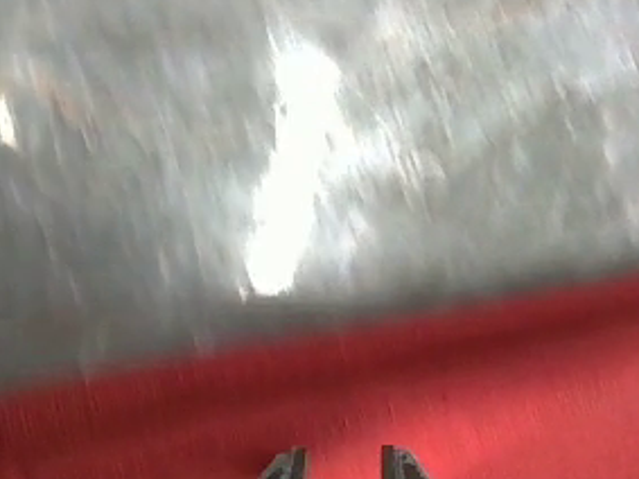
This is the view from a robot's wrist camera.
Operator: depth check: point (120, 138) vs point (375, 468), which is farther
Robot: point (375, 468)
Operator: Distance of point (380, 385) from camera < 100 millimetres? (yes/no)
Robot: no
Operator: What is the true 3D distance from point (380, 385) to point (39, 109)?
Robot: roughly 93 millimetres
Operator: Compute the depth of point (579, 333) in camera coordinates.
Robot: roughly 229 millimetres
